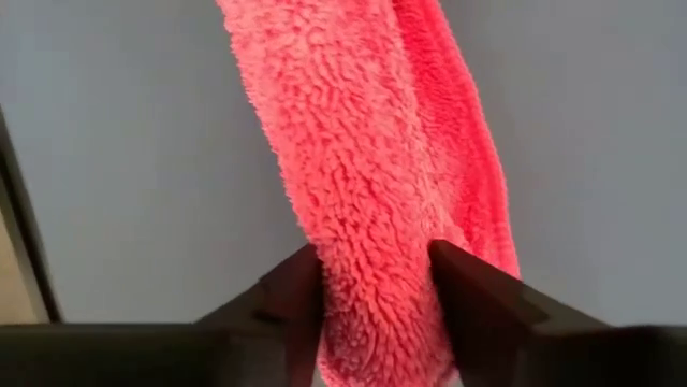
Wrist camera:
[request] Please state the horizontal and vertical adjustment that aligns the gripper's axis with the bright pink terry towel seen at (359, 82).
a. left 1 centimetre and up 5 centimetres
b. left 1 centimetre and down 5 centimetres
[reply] a
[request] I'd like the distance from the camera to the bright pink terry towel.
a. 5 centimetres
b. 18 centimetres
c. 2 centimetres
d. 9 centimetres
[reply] d
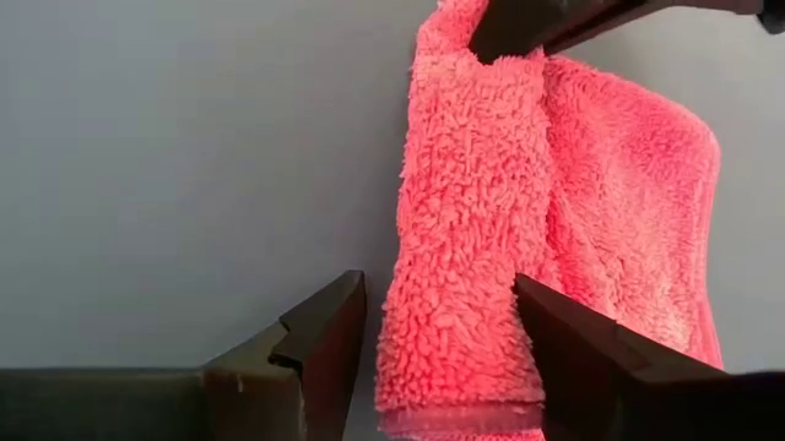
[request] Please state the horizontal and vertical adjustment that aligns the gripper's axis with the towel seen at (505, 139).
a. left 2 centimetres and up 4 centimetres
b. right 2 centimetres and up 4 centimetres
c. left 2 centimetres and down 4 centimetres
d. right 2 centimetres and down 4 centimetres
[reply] b
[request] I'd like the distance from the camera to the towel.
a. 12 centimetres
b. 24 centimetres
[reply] a
